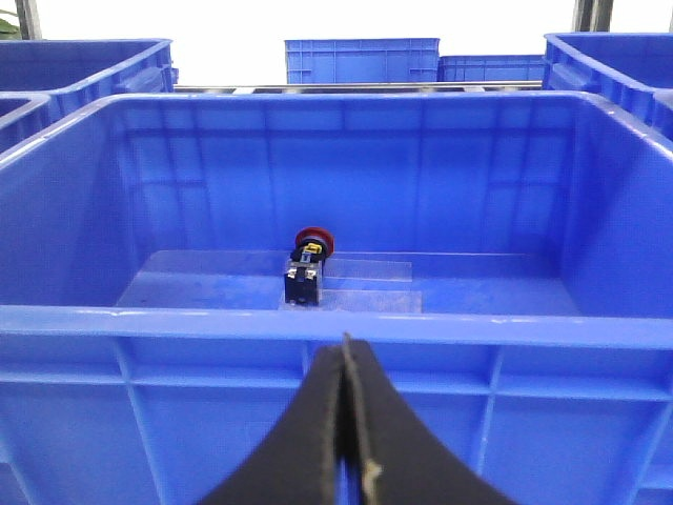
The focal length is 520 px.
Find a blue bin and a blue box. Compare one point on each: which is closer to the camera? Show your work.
Blue bin: at (359, 60), depth ≈ 144.3 cm
Blue box: at (491, 67), depth ≈ 171.4 cm
Compare the depths: 144.3 < 171.4
Closer to the camera: blue bin
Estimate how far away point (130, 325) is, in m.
0.18
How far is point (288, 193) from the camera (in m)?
0.50
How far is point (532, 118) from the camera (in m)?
0.45
